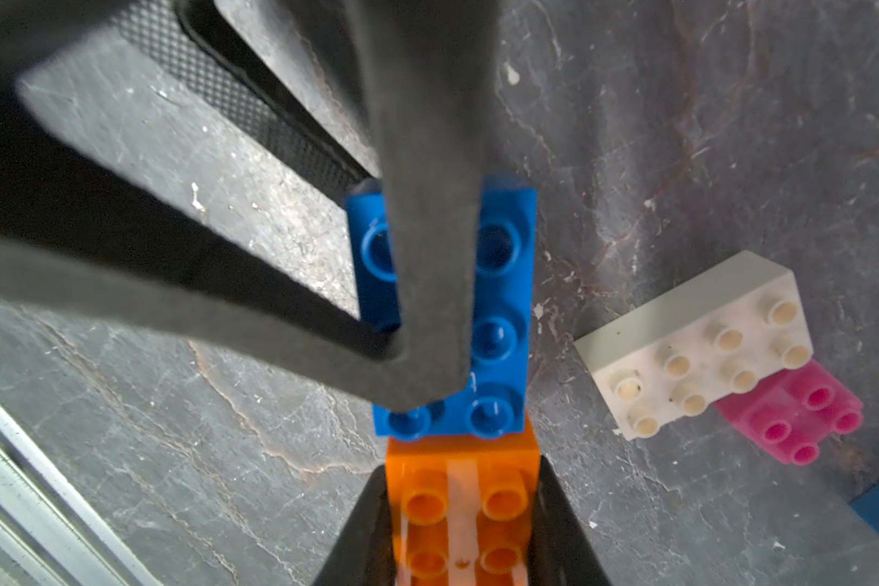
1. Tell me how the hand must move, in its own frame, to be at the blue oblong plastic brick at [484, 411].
6 mm to the right, then 33 mm up, then 6 mm back
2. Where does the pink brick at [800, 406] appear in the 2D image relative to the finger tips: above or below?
Above
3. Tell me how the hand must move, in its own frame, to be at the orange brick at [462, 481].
2 mm to the right, then 15 mm up, then 8 mm back
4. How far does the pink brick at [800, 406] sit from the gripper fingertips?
About 124 mm
